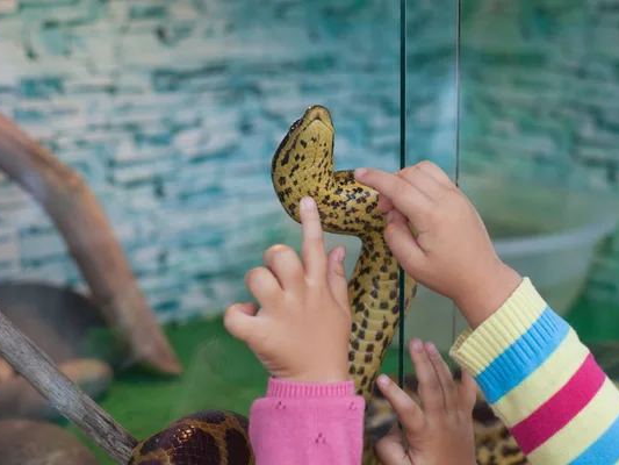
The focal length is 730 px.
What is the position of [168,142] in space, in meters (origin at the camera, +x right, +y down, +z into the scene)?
(-0.21, -0.14, 1.10)

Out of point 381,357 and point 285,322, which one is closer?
point 285,322

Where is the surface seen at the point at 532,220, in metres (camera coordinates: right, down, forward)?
(0.35, -0.02, 1.14)

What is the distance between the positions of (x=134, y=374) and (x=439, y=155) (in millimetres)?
504

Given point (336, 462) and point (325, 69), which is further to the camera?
point (325, 69)

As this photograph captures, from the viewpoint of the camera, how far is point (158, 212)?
1.10 m

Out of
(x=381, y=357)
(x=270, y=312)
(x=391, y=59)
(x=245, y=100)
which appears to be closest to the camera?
(x=270, y=312)

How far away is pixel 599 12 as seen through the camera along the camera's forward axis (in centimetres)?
113

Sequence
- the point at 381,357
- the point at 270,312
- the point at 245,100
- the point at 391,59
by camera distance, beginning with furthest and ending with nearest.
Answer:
1. the point at 245,100
2. the point at 391,59
3. the point at 381,357
4. the point at 270,312

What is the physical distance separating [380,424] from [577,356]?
0.22m

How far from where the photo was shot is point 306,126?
1.66ft

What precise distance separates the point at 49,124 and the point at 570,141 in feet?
2.74

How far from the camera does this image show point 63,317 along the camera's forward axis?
43.5 inches

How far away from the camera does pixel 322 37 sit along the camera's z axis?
1.02 metres

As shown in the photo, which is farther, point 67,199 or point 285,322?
point 67,199

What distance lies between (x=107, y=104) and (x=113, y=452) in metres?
0.70

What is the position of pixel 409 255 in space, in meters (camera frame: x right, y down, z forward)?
(0.07, 0.01, 0.48)

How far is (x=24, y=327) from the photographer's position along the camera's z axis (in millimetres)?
1085

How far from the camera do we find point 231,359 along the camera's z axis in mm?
649

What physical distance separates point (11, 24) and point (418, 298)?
2.49ft

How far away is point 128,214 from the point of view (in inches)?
44.7

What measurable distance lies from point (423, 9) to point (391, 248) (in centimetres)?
30

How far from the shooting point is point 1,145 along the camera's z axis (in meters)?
1.11
